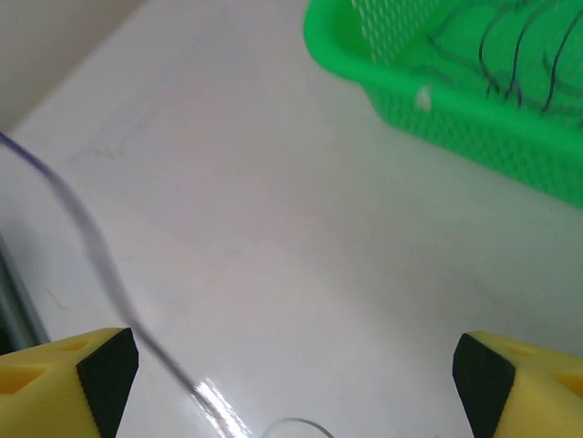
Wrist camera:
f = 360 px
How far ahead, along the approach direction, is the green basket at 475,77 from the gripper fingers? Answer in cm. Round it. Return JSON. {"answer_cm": 23}
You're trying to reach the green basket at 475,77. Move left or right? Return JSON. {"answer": "right"}
